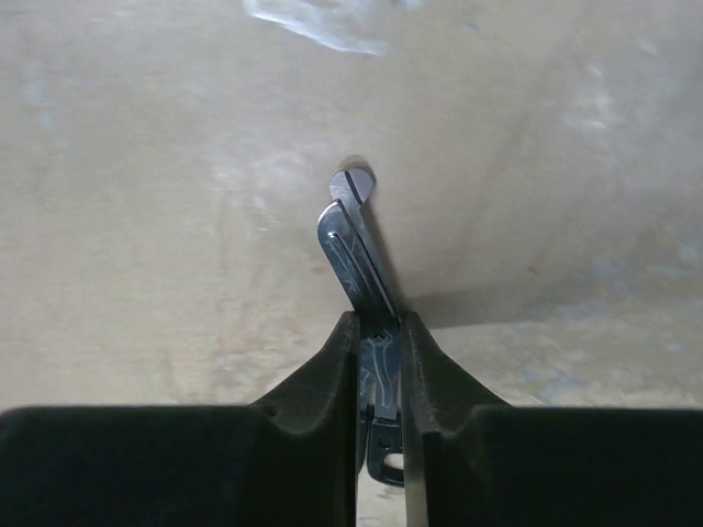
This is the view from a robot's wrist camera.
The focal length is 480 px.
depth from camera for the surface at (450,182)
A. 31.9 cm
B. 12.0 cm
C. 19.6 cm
B
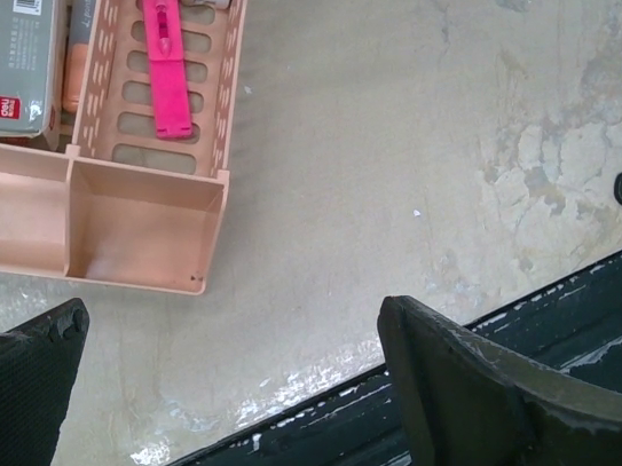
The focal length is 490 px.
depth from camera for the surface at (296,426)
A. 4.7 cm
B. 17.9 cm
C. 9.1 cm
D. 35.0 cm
D
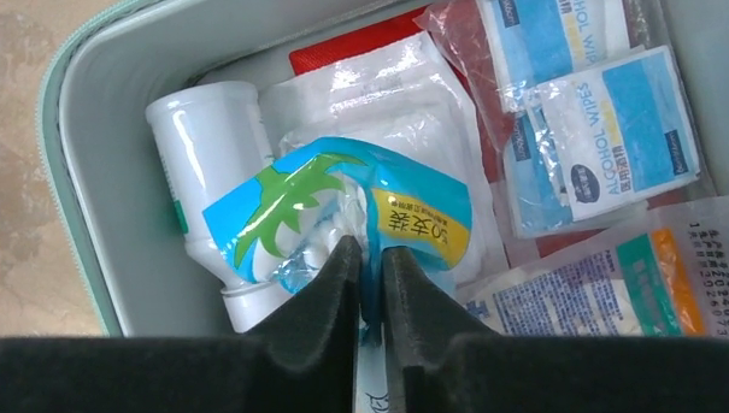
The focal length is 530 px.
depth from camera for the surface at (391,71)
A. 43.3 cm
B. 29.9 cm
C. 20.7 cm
C
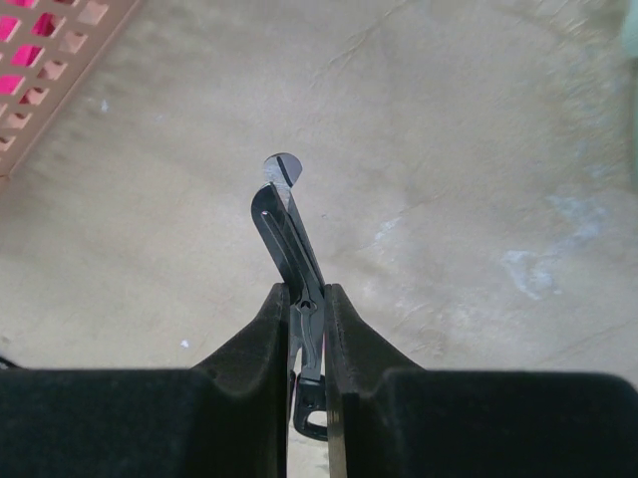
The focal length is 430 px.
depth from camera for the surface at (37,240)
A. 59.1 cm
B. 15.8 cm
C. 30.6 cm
C
